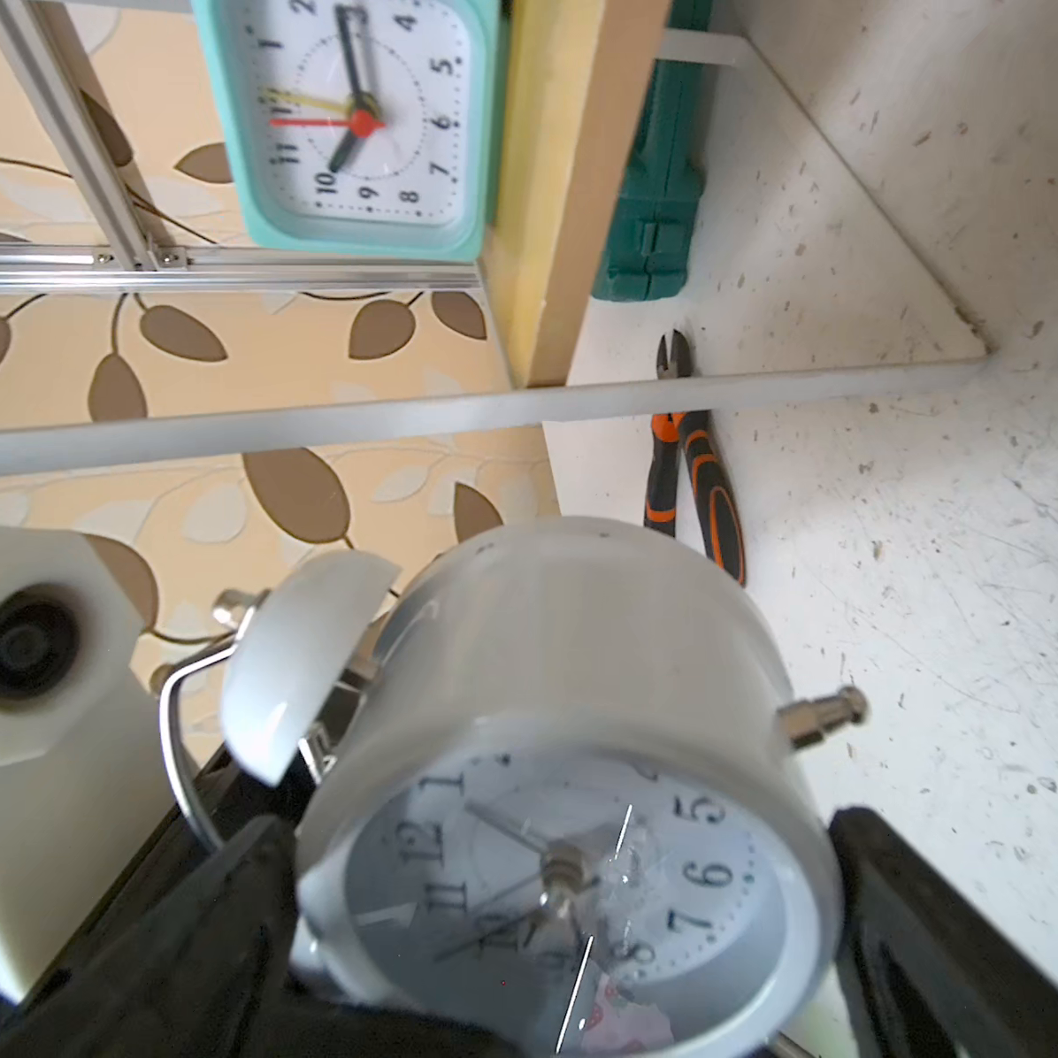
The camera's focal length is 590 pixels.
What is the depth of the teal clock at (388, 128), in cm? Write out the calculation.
Real span ≈ 5.8 cm
Edges: (224, 128), (494, 128)
Apparent span = 494 − 224 = 270 px
Depth = focal length × real span ÷ apparent span = 590 × 5.8 ÷ 270 = 12.7 cm
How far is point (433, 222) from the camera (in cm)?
14.9
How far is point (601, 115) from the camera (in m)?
0.101
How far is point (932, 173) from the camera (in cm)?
20.9
